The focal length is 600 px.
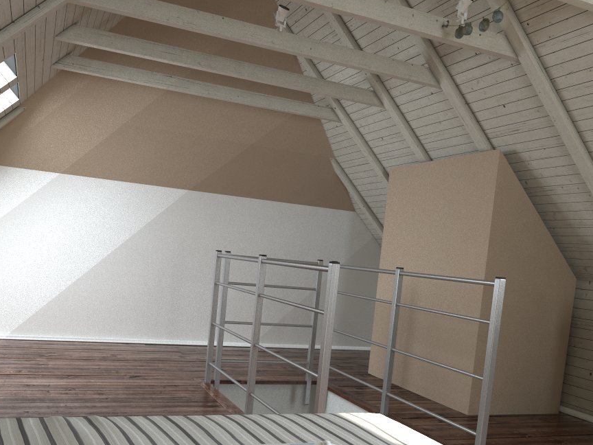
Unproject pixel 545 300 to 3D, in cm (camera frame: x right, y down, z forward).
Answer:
(151, 48, 369)

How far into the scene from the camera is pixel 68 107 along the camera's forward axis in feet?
14.4

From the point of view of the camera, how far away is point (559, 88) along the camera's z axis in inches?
120

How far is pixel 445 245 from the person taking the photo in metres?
3.86

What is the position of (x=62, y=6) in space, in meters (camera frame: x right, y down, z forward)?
(-1.10, -1.01, 2.97)

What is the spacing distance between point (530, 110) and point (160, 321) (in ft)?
10.5

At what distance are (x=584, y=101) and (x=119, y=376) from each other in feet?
9.58

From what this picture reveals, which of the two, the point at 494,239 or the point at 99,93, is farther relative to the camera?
the point at 99,93

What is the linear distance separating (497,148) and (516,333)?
110 cm

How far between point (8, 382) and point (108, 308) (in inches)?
64.4

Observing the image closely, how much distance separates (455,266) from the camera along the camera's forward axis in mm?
3750

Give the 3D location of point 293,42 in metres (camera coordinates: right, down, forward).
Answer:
(-0.02, -0.91, 3.25)

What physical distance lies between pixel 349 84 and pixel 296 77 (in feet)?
1.95

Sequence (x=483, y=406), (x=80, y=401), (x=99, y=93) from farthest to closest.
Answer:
(x=99, y=93) → (x=80, y=401) → (x=483, y=406)

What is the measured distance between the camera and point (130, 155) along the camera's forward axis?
4746mm

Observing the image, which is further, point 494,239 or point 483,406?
point 494,239

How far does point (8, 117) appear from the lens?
4.27 metres

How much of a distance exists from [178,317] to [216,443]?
13.2 feet

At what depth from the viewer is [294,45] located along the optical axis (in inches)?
128

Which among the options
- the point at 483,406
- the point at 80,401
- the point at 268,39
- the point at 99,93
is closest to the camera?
the point at 483,406

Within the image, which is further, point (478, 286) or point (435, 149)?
point (435, 149)

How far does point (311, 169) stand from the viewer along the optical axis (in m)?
5.29

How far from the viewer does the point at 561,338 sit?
374cm
